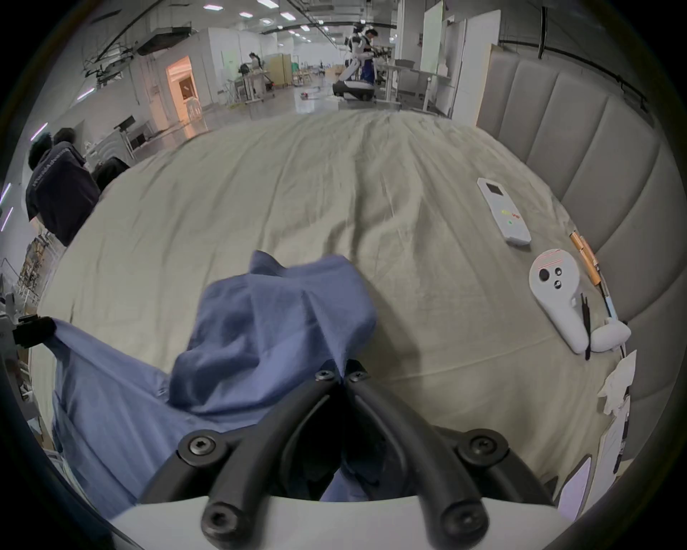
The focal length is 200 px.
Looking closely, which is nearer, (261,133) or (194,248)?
(194,248)

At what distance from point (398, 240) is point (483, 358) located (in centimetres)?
14.2

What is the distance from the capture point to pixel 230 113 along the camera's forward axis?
2.995 m

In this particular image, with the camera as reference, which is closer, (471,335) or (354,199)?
(471,335)

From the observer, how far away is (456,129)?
466mm

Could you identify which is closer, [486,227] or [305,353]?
[305,353]

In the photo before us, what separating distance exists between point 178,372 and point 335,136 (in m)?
0.468

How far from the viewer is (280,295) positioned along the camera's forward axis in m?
0.147

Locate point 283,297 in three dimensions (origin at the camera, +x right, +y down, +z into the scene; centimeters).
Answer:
(-4.5, 1.7, 14.6)

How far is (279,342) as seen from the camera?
131mm

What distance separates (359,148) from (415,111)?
334.1 centimetres

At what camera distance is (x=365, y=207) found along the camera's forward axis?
233 millimetres

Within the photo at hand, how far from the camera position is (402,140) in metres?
0.362

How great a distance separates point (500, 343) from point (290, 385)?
0.181m

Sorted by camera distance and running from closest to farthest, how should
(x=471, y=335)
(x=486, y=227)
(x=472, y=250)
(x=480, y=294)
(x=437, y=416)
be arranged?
(x=437, y=416), (x=471, y=335), (x=480, y=294), (x=472, y=250), (x=486, y=227)

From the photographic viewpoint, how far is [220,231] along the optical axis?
21.7 cm

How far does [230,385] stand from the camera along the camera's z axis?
0.395 feet

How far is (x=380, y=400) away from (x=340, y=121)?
0.585m

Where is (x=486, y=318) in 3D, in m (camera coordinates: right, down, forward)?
(0.134, 0.041, 0.158)

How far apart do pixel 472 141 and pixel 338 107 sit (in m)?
2.517

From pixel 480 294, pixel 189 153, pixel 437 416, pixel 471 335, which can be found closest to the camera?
pixel 437 416

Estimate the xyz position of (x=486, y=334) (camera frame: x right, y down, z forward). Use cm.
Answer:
(12.9, 5.3, 15.0)

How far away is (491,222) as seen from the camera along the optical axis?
0.738 ft
